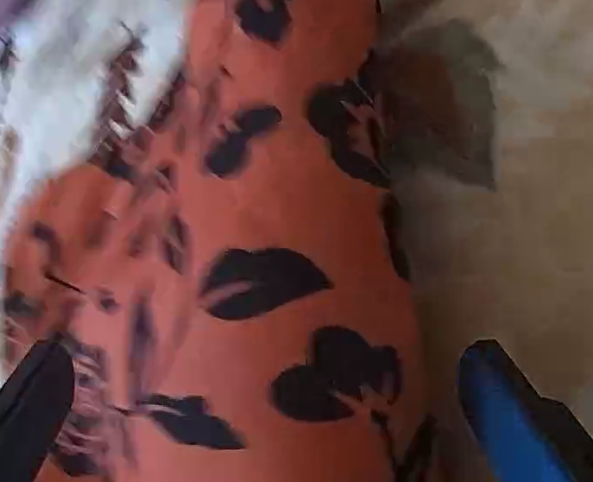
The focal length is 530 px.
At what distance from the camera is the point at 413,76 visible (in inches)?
6.61

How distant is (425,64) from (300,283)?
3.78 inches

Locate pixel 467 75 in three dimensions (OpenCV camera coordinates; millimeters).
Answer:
(54, -50, 153)

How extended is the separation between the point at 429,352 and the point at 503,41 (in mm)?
95

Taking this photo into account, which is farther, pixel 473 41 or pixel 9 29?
pixel 9 29

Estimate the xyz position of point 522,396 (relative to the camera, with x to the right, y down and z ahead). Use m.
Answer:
(0.042, 0.029, 0.090)

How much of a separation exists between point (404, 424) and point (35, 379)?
76 mm

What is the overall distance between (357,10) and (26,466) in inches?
5.37

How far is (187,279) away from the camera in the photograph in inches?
4.84

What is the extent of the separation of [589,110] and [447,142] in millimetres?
45

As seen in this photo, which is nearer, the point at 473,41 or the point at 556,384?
the point at 556,384

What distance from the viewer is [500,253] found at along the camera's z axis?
5.36 inches

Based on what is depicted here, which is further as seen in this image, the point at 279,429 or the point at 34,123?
the point at 34,123

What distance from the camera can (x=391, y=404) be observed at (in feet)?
0.35

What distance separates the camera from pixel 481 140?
14.6 cm

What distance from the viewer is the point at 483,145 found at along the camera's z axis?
0.14 meters

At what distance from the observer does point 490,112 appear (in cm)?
14.6

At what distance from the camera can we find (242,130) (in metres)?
0.12

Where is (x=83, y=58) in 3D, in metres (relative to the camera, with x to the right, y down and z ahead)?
(-0.178, -0.151, 0.402)

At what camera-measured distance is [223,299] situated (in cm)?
11.4

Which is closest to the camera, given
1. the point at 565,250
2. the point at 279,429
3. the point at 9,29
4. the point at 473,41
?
the point at 279,429

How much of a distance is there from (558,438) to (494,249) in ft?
0.22

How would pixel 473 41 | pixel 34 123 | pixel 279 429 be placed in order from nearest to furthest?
pixel 279 429
pixel 473 41
pixel 34 123
